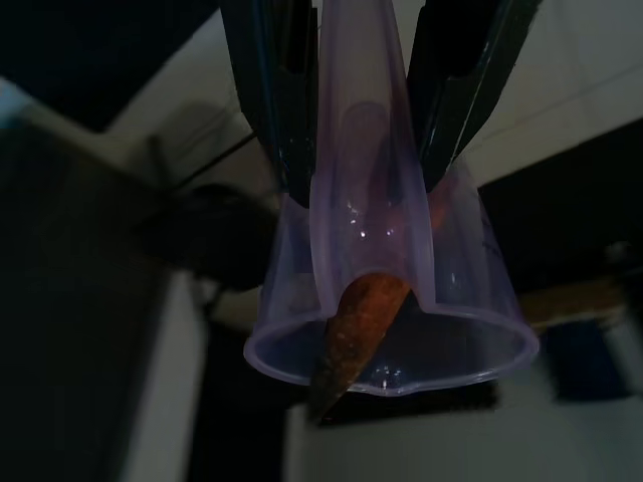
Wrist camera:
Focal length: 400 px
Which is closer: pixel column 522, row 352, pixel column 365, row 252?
Pixel column 365, row 252
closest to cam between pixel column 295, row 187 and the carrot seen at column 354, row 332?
Pixel column 295, row 187
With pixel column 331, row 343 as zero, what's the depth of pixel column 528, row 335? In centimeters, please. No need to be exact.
-2 cm
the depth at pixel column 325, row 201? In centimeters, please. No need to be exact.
9 cm
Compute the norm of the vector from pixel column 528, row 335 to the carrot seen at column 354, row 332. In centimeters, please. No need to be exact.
5 cm
